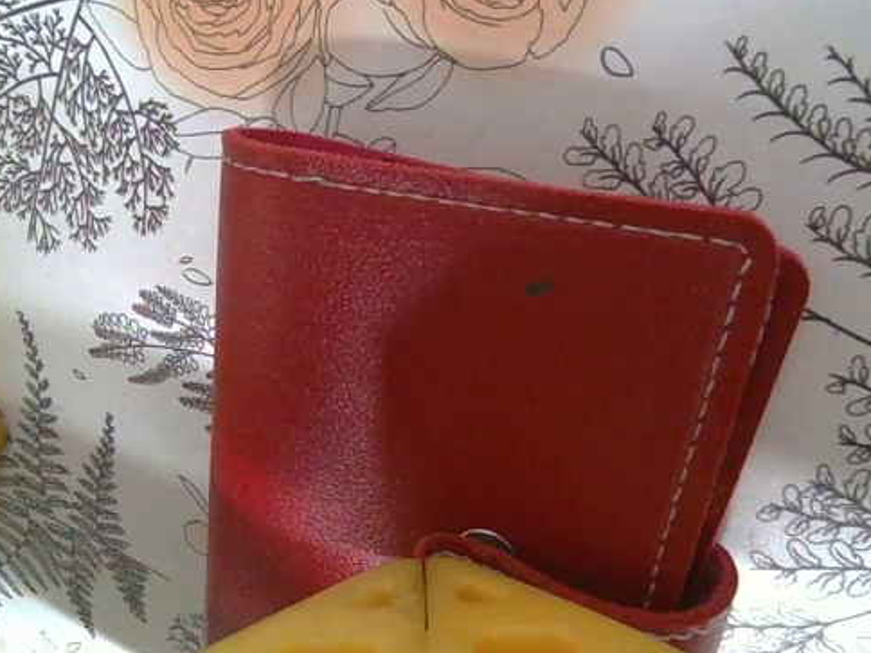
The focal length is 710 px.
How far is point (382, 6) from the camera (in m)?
0.096
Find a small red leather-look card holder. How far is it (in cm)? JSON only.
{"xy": [459, 351], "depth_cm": 8.6}
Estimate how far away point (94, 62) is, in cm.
11.7
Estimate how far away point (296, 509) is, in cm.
10.3
